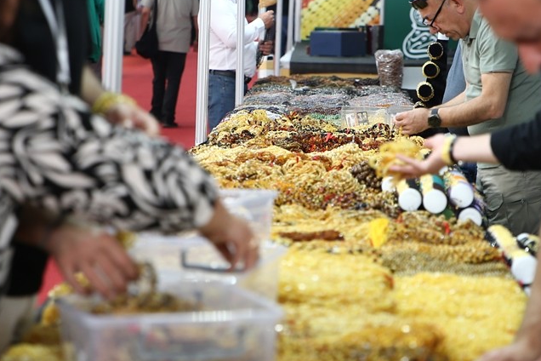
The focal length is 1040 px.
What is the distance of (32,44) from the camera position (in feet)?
4.97

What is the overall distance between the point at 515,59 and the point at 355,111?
1.36m

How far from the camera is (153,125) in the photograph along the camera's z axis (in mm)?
1802

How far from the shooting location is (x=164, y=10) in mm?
9491

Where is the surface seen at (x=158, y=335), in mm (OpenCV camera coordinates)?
(-146, 202, 1367)

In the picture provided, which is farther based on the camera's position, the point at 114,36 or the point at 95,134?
the point at 114,36

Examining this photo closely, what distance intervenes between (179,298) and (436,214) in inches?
65.9

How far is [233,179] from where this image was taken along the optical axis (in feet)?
11.2

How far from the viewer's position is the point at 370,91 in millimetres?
6582

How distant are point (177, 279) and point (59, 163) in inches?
15.8

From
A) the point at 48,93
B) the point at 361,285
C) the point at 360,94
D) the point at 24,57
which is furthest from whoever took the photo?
the point at 360,94

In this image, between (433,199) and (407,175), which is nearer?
(407,175)

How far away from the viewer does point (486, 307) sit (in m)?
2.04

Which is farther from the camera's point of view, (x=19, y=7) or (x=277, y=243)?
(x=277, y=243)

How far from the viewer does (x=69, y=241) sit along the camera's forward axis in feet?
4.70

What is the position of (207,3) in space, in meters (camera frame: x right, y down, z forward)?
(-0.32, -0.89, 5.22)

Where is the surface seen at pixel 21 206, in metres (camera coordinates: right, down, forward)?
(-0.34, 0.04, 1.42)

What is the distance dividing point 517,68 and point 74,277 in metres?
2.52

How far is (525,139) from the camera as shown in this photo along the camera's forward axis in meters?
2.24

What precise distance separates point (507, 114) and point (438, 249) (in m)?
1.24

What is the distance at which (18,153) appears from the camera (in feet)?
4.16

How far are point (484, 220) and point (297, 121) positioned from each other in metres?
1.92

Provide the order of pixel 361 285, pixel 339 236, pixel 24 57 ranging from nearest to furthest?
pixel 24 57 → pixel 361 285 → pixel 339 236
